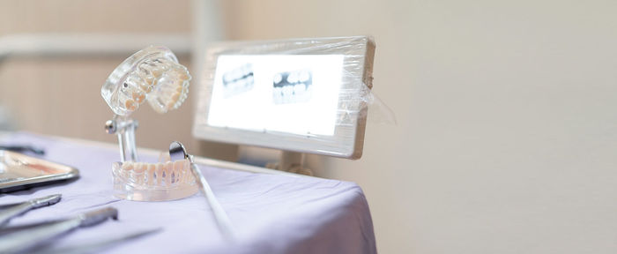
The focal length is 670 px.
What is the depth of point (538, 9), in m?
0.64
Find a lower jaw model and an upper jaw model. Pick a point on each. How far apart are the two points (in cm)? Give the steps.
Lower jaw model: at (153, 180), depth ≈ 52.7 cm
Upper jaw model: at (147, 82), depth ≈ 55.7 cm
Offset across the image ≈ 8.0 cm
Depth offset = 55.7 - 52.7 = 3.0 cm
Straight-line distance = √(offset across the image² + depth offset²) = √(8.0² + 3.0²) = 8.5 cm
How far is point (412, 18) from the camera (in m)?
0.76
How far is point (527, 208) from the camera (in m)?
0.67
